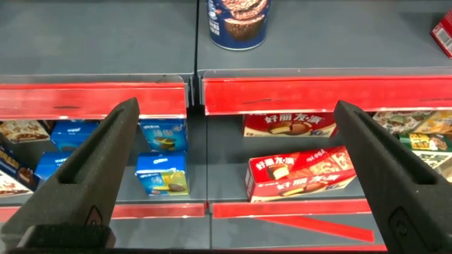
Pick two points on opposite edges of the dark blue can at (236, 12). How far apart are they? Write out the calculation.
Physical size ≈ 6.1 cm
Endpoints: (208, 12), (268, 12)
Size in pixels = 268 - 208 = 60 px
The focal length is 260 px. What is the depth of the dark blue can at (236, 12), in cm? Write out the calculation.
Depth = focal length · physical size / size in pixels = 260 · 6.1 / 60 = 26.4 cm
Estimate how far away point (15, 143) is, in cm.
58.4
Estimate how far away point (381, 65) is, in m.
0.268
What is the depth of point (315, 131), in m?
0.628
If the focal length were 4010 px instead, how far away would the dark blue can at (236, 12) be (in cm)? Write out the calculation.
Depth = focal length · physical size / size in pixels = 4010 · 6.1 / 60 = 407.7 cm
